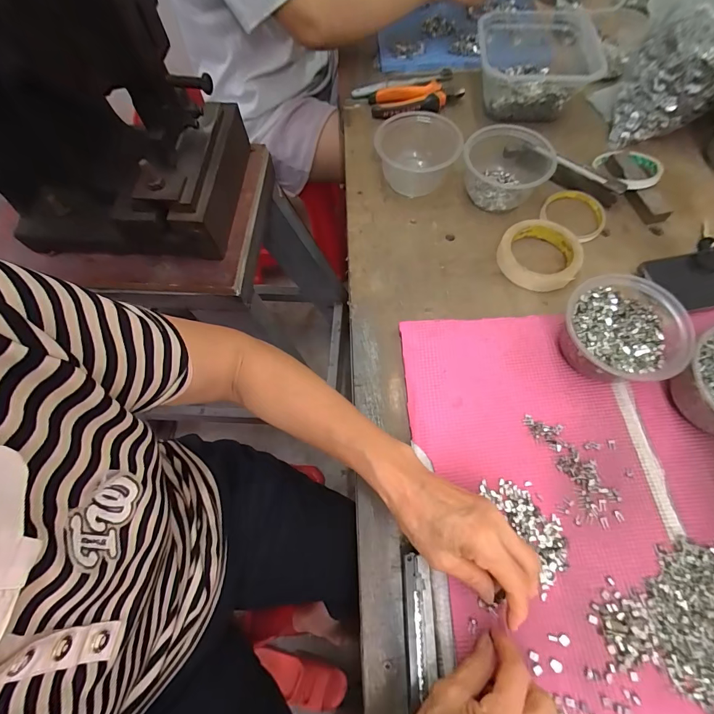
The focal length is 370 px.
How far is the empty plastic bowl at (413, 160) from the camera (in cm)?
51.7
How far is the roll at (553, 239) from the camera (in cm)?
46.6
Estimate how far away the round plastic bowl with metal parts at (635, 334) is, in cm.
38.8
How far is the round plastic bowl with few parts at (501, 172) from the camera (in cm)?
50.4
